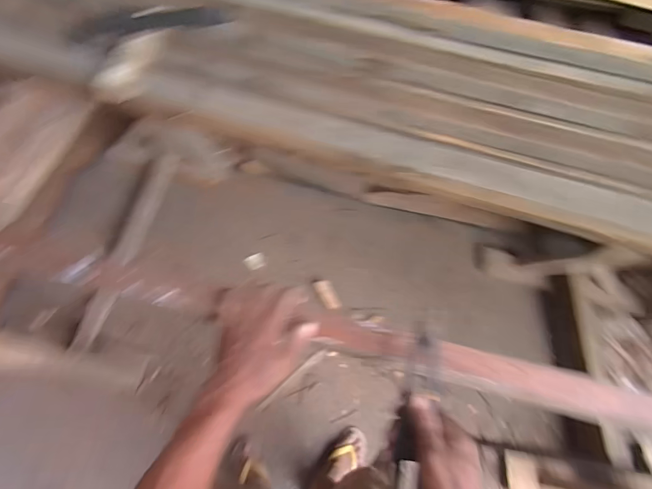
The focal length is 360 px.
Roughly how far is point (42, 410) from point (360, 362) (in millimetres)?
1006

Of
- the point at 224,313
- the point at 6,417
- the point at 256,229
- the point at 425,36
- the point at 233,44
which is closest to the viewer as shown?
the point at 224,313

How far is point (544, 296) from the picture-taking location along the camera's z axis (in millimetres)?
1396

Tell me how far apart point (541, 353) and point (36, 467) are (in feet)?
5.430

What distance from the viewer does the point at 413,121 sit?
2.217 ft

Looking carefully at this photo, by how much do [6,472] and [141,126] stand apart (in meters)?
1.190

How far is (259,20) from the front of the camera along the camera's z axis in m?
0.619

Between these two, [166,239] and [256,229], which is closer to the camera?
[166,239]

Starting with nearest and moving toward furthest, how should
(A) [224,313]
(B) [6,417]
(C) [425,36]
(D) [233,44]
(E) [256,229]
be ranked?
(A) [224,313], (D) [233,44], (C) [425,36], (B) [6,417], (E) [256,229]

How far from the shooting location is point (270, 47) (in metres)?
0.642

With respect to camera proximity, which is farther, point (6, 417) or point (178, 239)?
point (178, 239)

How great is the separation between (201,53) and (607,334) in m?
1.647

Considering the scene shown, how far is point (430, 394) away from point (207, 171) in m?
1.325

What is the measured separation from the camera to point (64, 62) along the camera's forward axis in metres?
0.588

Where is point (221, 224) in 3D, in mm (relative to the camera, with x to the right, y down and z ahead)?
(-464, -94, 1556)

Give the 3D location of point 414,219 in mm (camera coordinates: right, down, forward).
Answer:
(373, -116, 1610)

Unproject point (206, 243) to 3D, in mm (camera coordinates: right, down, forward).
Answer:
(-516, -8, 1512)

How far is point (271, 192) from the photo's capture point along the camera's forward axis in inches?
63.94

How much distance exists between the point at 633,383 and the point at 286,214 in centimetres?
139.4

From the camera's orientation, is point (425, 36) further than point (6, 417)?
No

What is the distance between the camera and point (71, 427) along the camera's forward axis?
1070 mm

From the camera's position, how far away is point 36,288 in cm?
121.0

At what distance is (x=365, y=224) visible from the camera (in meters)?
1.652
